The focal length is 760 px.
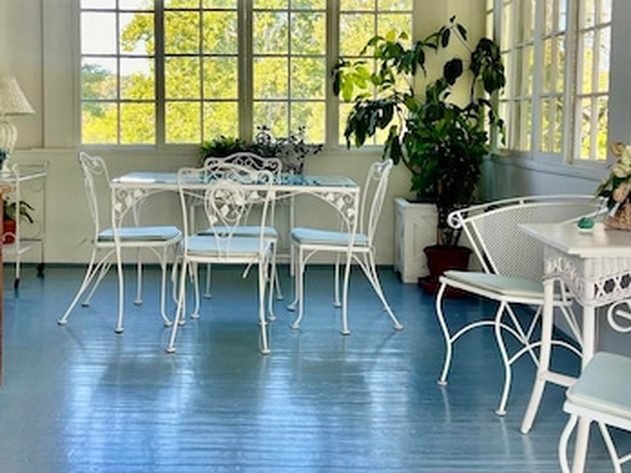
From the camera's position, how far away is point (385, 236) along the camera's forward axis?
6.50m

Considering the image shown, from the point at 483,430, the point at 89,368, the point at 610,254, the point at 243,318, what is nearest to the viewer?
the point at 610,254

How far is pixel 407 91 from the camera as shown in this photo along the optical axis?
6283 millimetres

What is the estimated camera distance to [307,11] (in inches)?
247

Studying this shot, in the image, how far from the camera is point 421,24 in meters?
6.31

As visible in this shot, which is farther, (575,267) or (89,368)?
(89,368)

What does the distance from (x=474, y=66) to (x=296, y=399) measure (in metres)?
3.38

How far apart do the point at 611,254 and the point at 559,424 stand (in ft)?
3.22

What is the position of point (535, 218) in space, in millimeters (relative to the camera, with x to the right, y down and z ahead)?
(1102, -96, 3870)

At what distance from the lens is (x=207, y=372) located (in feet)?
12.4

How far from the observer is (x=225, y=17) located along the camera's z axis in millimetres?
6237

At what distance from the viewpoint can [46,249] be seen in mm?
6352

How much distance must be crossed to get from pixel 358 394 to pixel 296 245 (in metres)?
1.52

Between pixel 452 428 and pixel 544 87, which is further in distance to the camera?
pixel 544 87

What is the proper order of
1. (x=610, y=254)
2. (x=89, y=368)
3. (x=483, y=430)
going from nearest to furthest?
(x=610, y=254), (x=483, y=430), (x=89, y=368)

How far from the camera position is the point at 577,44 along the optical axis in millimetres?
4329

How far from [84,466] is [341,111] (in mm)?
4191

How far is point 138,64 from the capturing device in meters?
6.24

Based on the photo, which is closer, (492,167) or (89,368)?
(89,368)

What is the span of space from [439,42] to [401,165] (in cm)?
106

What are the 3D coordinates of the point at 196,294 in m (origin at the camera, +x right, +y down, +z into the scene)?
(-0.75, 0.36, 4.83)

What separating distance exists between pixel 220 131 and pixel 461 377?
11.0 ft

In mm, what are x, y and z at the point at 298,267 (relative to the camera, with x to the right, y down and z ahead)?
(-115, 196, 5008)
